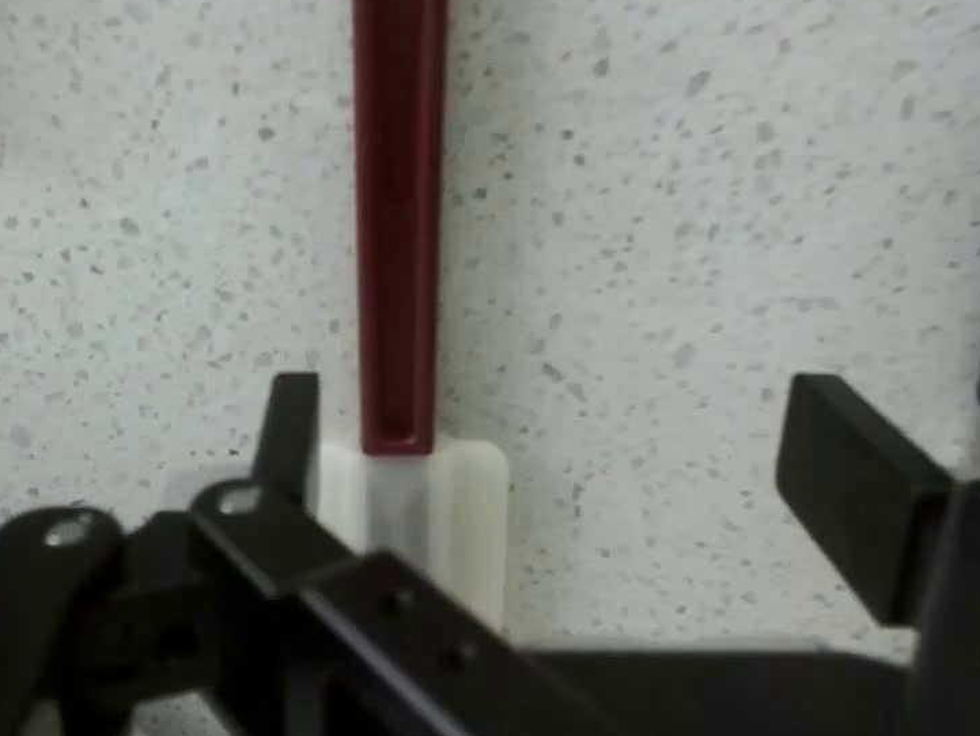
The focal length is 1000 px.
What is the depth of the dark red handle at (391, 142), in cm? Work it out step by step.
Physical span ≈ 1.6 cm
Edge pixels: (355, 142), (441, 142)
Span in the image = 441 − 355 = 86 px
Depth = focal length × physical span ÷ span in the image = 1000 × 1.6 ÷ 86 = 18.6 cm
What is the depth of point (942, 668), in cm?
8.5
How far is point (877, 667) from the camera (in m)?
0.094
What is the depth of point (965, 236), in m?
0.208
